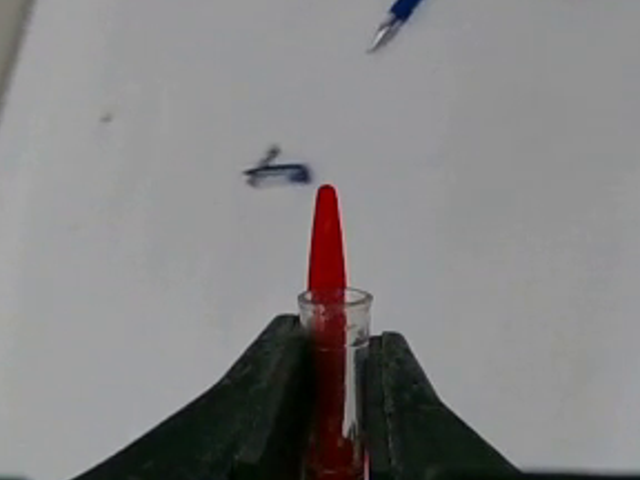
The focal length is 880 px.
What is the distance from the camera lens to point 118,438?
547 mm

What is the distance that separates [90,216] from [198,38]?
0.477 feet

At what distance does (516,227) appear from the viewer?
1.366 ft

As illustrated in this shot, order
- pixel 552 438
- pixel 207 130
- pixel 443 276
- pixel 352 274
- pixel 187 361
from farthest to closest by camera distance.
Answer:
pixel 207 130, pixel 187 361, pixel 352 274, pixel 443 276, pixel 552 438

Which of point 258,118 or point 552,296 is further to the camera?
point 258,118

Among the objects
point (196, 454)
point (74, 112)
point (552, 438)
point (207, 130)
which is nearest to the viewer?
point (196, 454)

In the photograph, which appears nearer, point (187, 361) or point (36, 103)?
point (187, 361)

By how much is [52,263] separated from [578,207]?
1.286 feet

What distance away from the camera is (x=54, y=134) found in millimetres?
678

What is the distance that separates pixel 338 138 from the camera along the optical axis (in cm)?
50.1

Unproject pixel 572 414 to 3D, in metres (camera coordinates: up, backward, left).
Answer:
(-0.077, -0.376, -0.111)

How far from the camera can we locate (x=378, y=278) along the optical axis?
18.01 inches

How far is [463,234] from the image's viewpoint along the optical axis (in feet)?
1.423

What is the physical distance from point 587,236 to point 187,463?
1.100 ft

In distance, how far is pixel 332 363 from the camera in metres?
0.128

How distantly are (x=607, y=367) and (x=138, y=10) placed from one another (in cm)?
44.3

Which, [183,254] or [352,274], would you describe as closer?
[352,274]

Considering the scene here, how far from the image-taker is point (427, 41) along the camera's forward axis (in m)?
0.479

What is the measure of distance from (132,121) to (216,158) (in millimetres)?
99

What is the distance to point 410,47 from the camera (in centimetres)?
48.6

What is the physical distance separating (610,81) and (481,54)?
76 mm

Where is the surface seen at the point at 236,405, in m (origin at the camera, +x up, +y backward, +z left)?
(-0.020, -0.106, 0.010)

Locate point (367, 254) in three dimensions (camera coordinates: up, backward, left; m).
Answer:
(-0.008, -0.467, -0.026)
